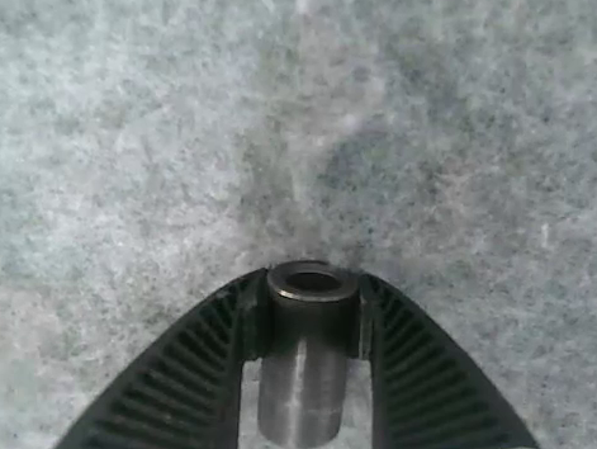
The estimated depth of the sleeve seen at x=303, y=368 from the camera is 4.5 inches.
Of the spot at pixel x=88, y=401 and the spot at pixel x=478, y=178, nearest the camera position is the spot at pixel x=478, y=178.
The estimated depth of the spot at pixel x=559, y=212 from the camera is 4.5 inches.
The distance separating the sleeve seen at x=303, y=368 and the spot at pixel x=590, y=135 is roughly 2.9 inches.
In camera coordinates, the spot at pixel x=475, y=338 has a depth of 4.9 inches.
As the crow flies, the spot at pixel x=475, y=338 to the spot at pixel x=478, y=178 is 1.4 inches.
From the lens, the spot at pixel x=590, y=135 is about 4.3 inches away.
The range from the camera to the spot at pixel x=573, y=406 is 5.0 inches.
